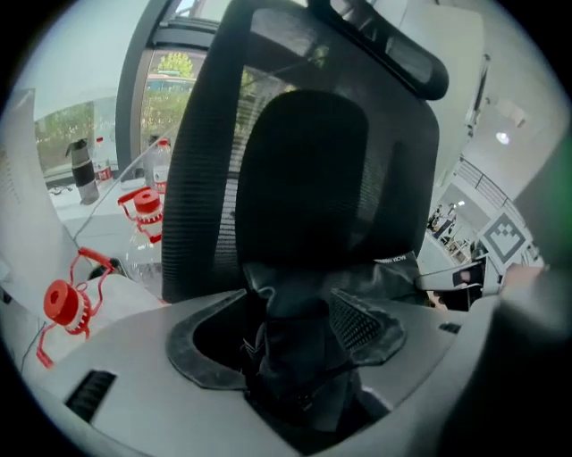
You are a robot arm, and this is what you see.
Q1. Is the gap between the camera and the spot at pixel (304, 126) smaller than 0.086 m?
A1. no

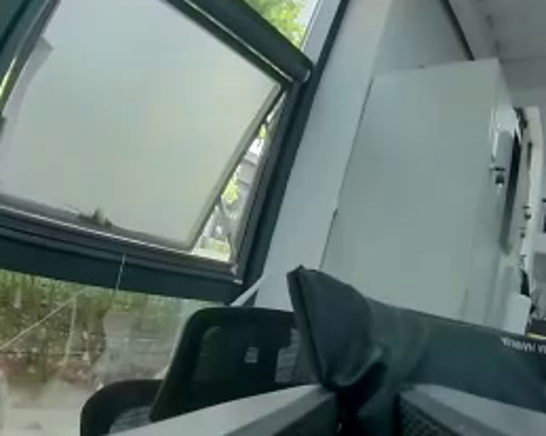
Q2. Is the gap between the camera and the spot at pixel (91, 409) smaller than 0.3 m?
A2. no

